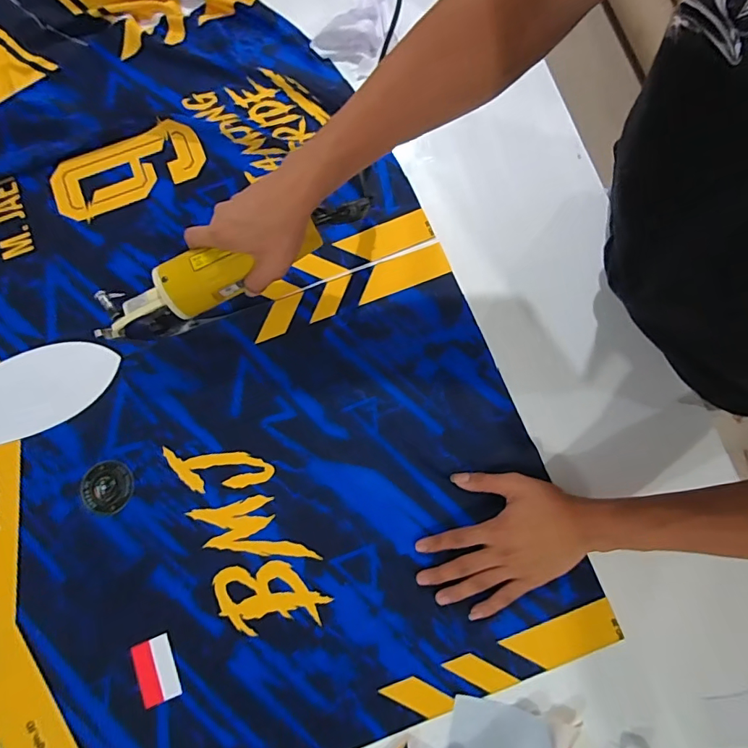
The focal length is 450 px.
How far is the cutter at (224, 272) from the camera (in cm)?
48.6
